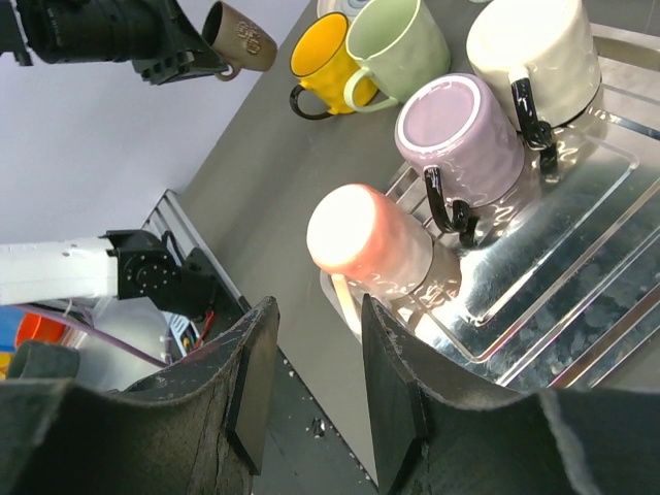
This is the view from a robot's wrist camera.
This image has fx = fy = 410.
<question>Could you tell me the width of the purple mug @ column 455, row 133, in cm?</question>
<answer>8.5 centimeters</answer>
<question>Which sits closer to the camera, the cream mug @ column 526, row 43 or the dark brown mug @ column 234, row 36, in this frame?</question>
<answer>The cream mug</answer>
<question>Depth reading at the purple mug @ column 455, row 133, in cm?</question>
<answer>30.6 centimeters</answer>
